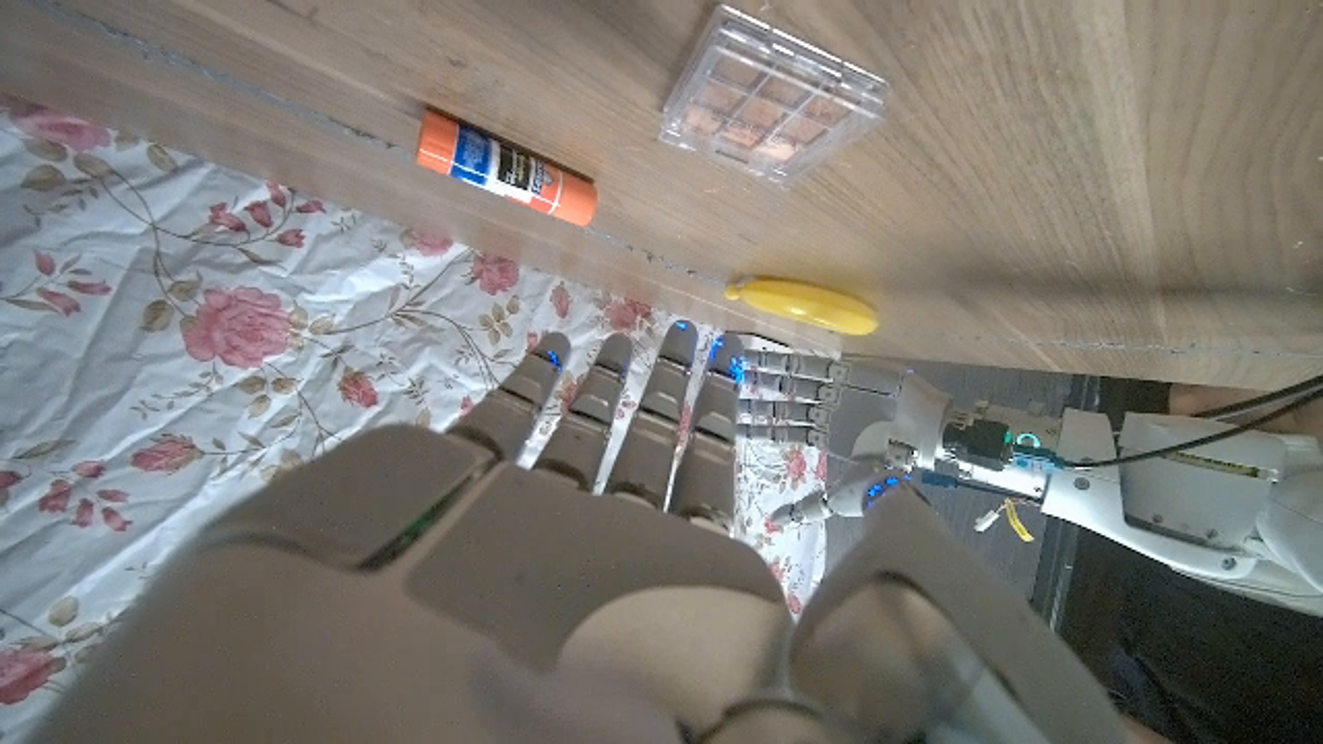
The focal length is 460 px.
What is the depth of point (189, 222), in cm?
45.4
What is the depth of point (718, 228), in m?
0.354
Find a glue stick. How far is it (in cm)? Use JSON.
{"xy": [507, 166], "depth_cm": 27.6}
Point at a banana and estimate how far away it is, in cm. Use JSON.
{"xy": [801, 308], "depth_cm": 46.0}
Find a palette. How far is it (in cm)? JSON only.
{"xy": [776, 96], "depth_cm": 18.1}
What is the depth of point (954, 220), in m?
0.265
